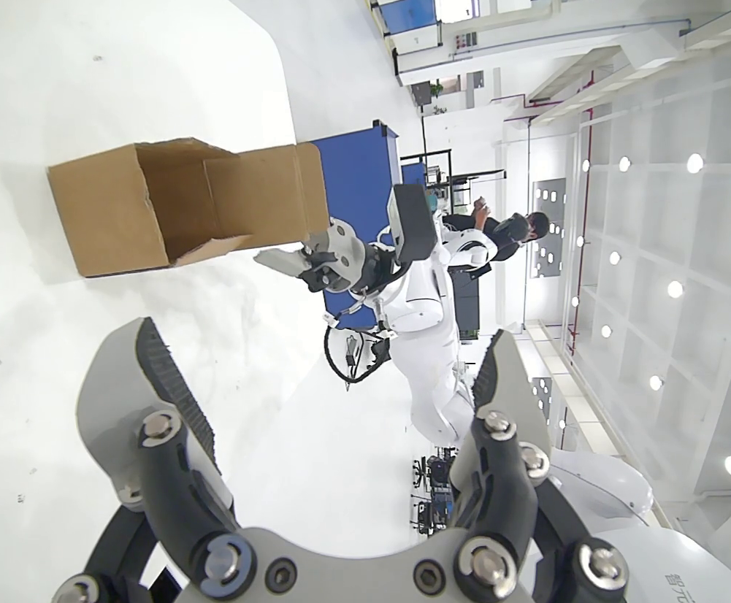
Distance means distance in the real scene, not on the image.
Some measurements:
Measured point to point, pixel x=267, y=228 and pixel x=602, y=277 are 325.3 in apart.
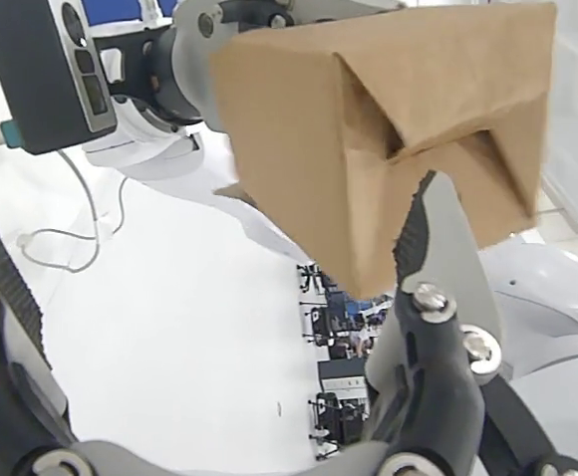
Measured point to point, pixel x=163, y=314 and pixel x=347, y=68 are 109.8 in apart.
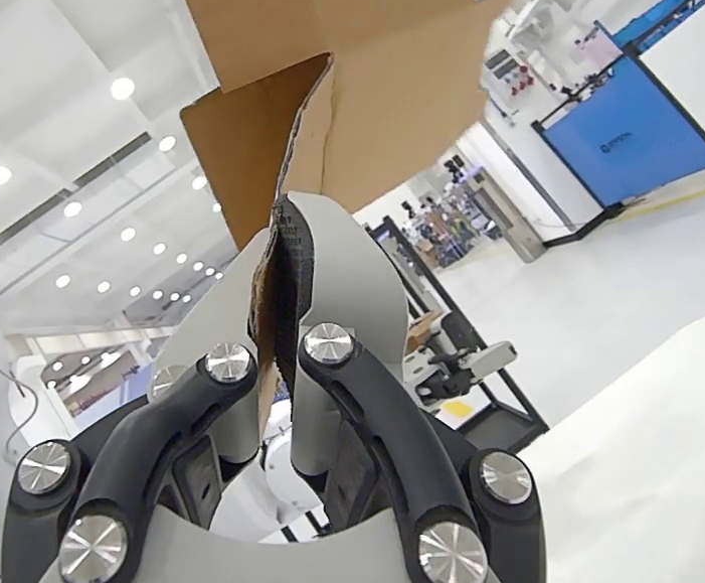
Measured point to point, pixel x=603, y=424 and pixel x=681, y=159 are 153.1 in apart.
